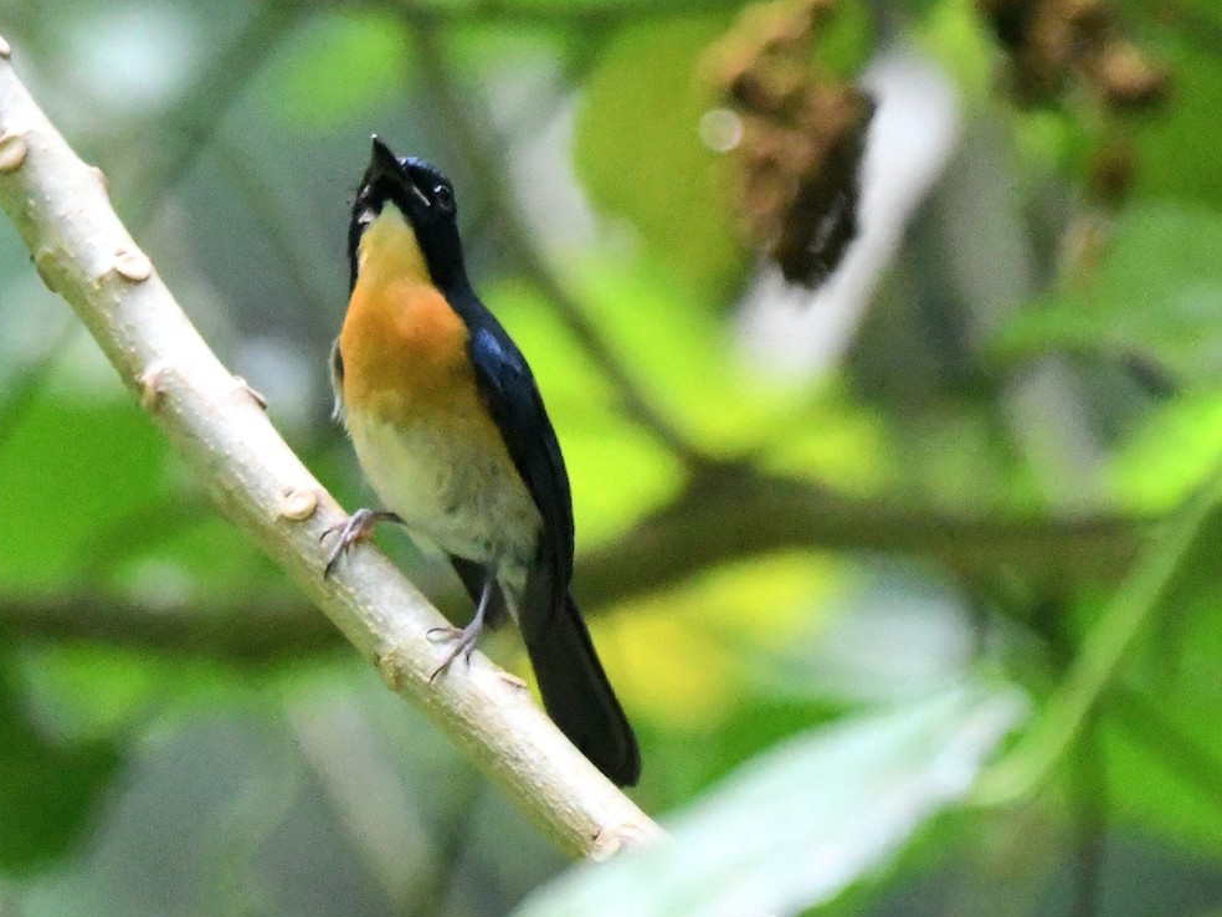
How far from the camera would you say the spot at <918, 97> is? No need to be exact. roughly 63 centimetres
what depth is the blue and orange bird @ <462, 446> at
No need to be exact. roughly 48 centimetres
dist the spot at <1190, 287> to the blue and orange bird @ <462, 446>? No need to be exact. roughly 14 centimetres
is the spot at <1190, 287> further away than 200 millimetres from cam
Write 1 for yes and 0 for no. 1
